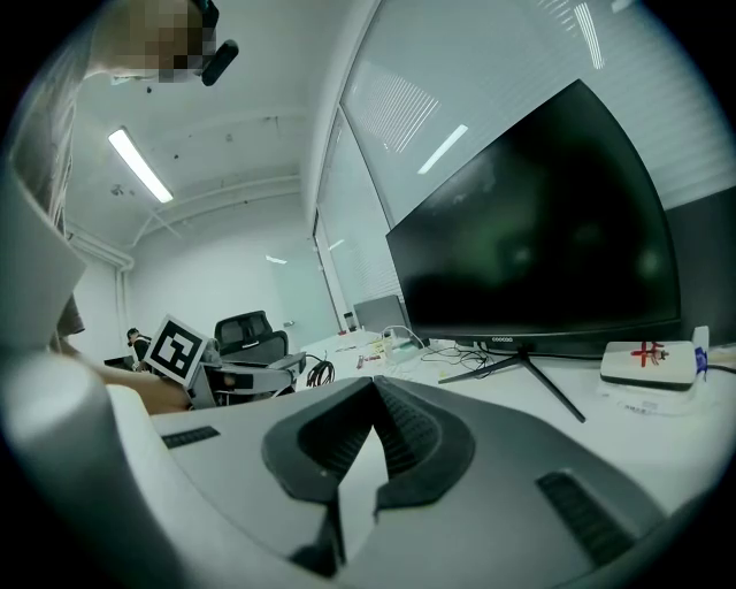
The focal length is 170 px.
(1) As seen in the photo, which lies farther from the camera: the surface at (404,238) or the surface at (244,227)?
Solution: the surface at (244,227)
